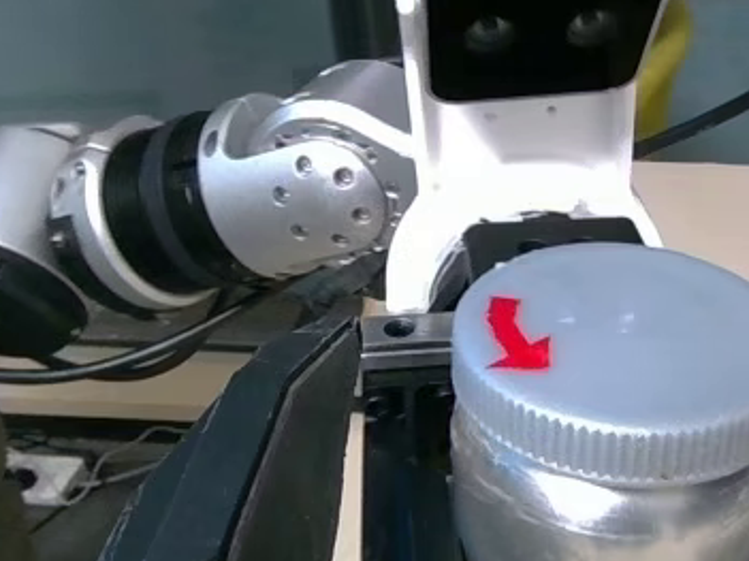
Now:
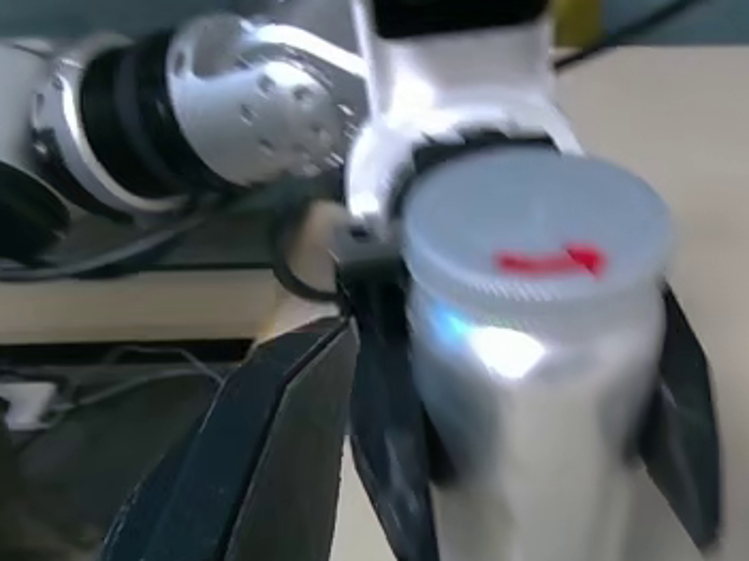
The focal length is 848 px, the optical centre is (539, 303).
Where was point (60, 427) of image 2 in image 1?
[84, 505]
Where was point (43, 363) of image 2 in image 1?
[75, 436]
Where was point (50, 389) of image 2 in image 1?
[77, 464]
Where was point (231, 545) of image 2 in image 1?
on the gripper
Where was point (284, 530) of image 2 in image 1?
on the gripper
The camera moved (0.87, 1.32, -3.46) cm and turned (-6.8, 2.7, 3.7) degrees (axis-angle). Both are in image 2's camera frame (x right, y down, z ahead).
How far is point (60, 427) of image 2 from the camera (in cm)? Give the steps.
Same point in image 1: (84, 505)
Lens distortion: small
With the camera's turn undone = (84, 505) rotated by (6.8, -2.7, -3.7) degrees = (53, 435)
Shift in y = 435 - 427 = 8 px, too small to triangulate
Depth ≈ 134.7 cm
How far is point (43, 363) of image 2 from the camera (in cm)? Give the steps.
Same point in image 1: (75, 436)
Lens distortion: small
With the camera's turn undone = (75, 436) rotated by (6.8, -2.7, -3.7) degrees = (35, 368)
Shift in x = 35 - 43 = -8 px, too small to triangulate
Depth ≈ 145.2 cm
